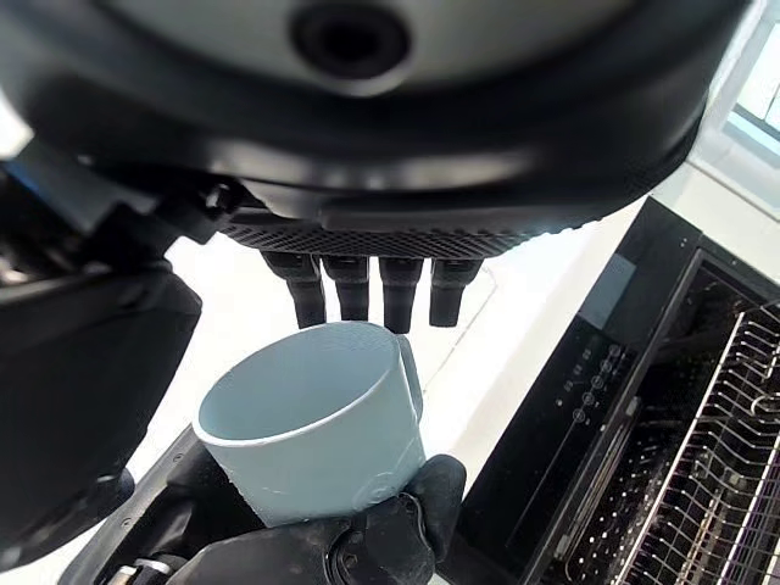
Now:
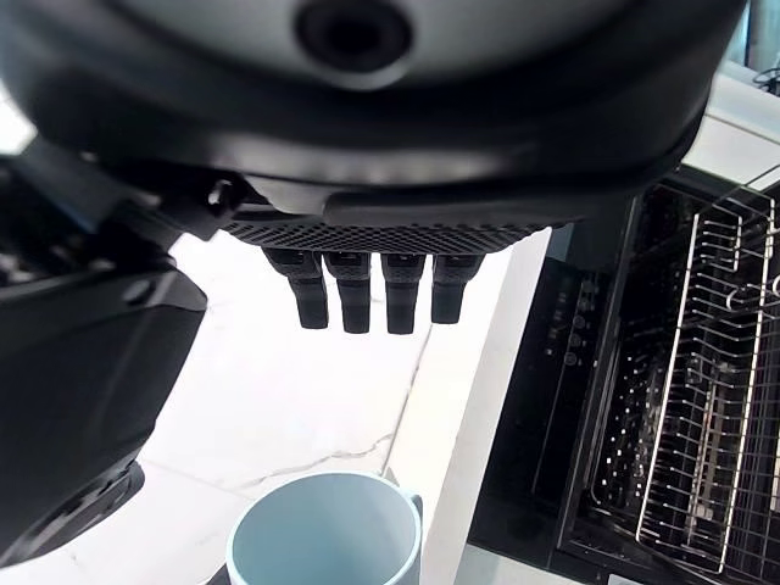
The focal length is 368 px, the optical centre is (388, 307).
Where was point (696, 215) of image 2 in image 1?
[741, 313]
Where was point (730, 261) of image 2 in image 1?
[765, 367]
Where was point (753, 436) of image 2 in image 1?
[747, 547]
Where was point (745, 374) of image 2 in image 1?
[753, 483]
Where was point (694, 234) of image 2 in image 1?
[734, 331]
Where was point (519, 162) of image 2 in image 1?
on the gripper
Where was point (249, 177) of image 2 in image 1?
on the gripper
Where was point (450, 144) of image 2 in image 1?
on the gripper
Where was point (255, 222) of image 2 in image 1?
on the gripper
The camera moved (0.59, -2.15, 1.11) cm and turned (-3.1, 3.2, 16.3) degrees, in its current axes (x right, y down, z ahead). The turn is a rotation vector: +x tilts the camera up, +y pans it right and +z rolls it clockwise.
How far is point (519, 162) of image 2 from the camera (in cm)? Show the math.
Match in image 1: it moves with the camera, so can't triangulate
Depth by eye ≈ 5.3 cm
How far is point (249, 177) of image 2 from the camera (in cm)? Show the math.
Match in image 1: it moves with the camera, so can't triangulate
Depth by eye ≈ 5.6 cm
